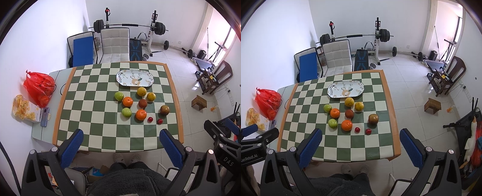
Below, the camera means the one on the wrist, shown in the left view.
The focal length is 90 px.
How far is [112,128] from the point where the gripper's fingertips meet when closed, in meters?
0.409

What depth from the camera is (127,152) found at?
1.042 metres

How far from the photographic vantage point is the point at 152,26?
4.637 ft

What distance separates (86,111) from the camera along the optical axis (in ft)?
1.855

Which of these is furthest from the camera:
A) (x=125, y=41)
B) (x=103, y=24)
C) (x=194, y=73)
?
(x=194, y=73)

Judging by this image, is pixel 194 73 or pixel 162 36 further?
pixel 162 36

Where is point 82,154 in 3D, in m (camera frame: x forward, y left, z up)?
(1.028, 0.525, -0.708)

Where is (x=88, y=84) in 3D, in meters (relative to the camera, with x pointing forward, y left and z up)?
(0.655, 0.247, 0.130)

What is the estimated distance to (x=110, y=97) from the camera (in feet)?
1.992

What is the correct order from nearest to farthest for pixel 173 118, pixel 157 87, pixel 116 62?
pixel 173 118
pixel 157 87
pixel 116 62

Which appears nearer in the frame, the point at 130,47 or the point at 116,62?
the point at 116,62

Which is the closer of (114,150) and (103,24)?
(114,150)

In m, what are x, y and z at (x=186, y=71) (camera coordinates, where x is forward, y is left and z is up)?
(1.723, -1.549, 0.732)

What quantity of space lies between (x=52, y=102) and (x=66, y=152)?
29.00 inches

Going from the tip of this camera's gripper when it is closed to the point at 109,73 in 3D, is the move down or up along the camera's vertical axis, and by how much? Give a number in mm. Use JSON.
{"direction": "up", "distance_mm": 263}

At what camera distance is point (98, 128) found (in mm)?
520

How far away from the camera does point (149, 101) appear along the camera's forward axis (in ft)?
1.936

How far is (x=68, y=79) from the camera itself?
0.690 m

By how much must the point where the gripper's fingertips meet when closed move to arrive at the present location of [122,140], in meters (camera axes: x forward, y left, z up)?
(0.358, -0.007, -0.180)

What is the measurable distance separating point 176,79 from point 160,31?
1.075 meters

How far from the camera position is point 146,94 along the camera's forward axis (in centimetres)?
58.3

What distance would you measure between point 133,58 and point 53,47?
139.8 cm

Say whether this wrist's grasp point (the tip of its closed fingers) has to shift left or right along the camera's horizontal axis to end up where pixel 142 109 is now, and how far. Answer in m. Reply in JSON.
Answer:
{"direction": "right", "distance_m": 0.125}

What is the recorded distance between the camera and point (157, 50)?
204.6cm

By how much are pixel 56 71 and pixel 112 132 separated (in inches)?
32.12

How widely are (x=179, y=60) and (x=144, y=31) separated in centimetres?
119.6

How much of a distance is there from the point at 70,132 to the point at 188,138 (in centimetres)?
156.7
